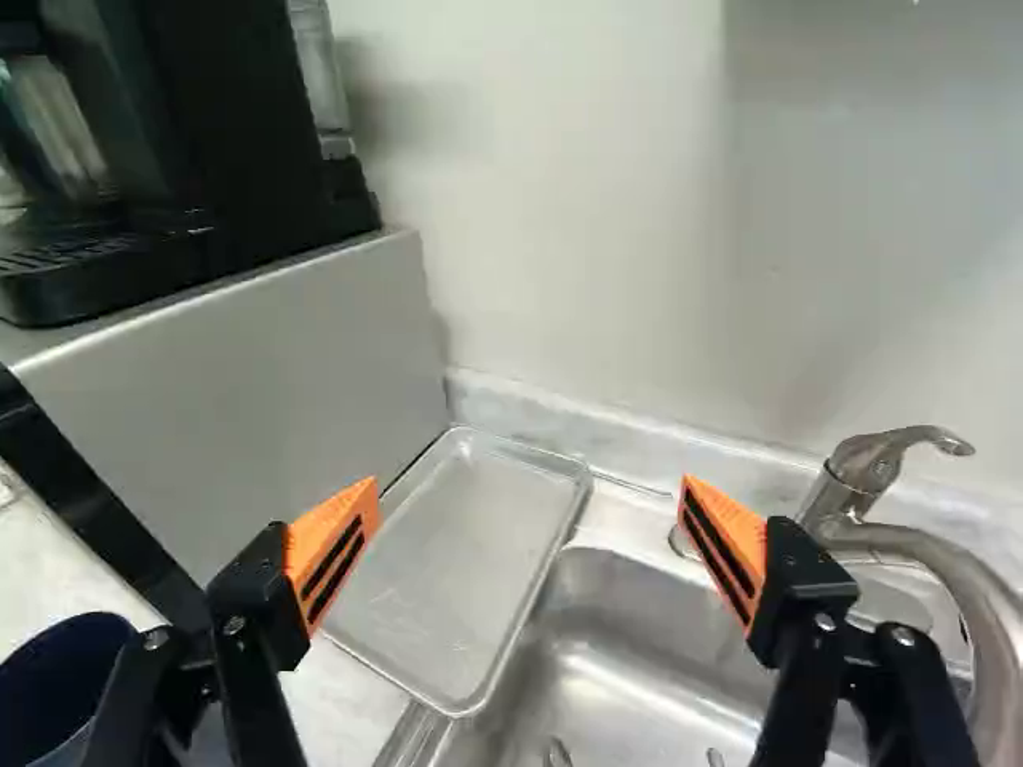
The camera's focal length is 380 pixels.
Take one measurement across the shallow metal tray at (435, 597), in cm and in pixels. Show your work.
Actual size ≈ 31.2 cm
Endpoints: (395, 682), (511, 441)
Size in pixels = √((511 − 395)² + (682 − 441)²) = 267 px
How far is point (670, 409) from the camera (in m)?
0.491
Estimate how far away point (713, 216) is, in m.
0.361
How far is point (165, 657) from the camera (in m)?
0.095
